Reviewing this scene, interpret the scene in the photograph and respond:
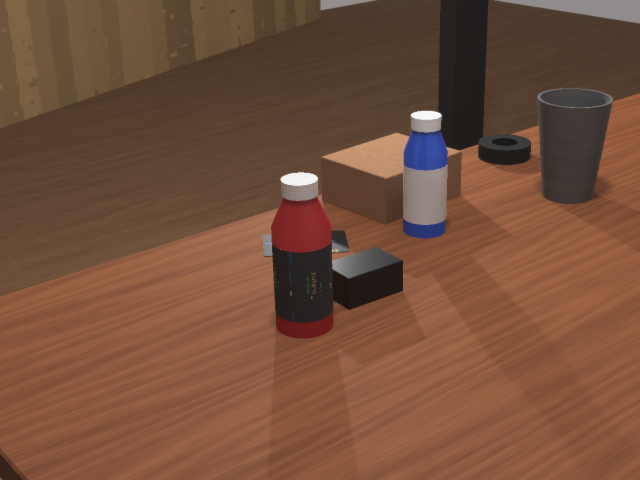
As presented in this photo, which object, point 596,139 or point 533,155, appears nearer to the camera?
point 596,139

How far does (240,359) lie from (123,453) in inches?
5.63

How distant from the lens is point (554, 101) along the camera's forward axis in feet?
3.590

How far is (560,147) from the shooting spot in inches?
41.39

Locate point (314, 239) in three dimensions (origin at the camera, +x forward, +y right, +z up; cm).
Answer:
(78.7, -0.4, 0.0)

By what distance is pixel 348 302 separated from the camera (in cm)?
86.2

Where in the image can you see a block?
[366,277]

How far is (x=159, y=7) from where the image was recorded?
498.7 cm

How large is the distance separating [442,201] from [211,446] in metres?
0.413

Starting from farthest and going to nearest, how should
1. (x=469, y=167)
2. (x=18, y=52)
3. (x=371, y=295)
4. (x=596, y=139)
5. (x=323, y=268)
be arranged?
(x=18, y=52) > (x=469, y=167) > (x=596, y=139) > (x=371, y=295) > (x=323, y=268)

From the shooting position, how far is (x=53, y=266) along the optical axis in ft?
9.637

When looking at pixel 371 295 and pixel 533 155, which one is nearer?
pixel 371 295

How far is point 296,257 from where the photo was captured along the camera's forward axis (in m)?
0.791

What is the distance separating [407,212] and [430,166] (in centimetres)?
5.8

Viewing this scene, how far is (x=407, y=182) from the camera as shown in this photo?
0.991 meters

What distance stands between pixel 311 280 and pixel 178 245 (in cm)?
24.9

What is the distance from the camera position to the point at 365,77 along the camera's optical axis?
4.897 metres

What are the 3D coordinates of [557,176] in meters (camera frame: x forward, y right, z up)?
(1.069, 0.259, 0.069)
